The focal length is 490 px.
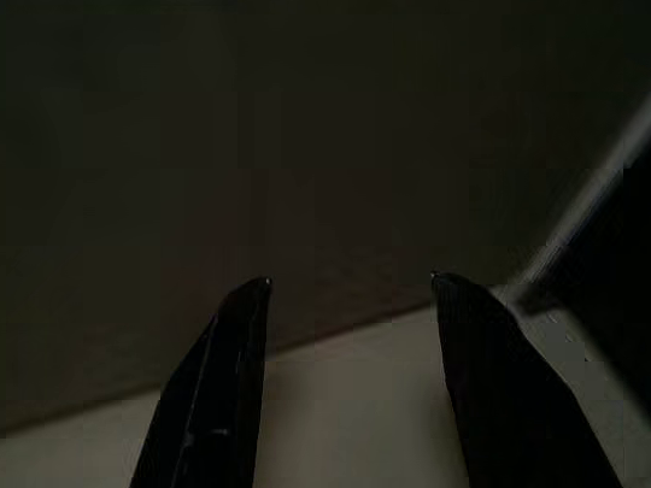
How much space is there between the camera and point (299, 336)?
0.84m

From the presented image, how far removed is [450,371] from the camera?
0.340 feet

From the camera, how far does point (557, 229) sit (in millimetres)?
845

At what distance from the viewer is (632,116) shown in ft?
2.18

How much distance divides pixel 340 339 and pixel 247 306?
850 mm

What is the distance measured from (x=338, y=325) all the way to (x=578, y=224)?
1.425 feet

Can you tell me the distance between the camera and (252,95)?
41.3cm

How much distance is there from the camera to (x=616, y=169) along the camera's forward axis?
72.0 centimetres

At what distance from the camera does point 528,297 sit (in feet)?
3.08

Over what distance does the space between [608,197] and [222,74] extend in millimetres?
641

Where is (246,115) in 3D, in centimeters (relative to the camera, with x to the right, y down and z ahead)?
(-7.0, -11.5, 42.7)

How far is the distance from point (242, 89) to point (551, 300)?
31.86 inches

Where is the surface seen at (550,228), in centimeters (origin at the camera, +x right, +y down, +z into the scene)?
(38.8, -2.8, 85.2)

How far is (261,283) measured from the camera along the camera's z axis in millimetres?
116

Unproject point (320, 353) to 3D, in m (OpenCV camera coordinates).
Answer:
(-0.011, 0.200, 0.910)

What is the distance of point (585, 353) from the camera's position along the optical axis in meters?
0.96
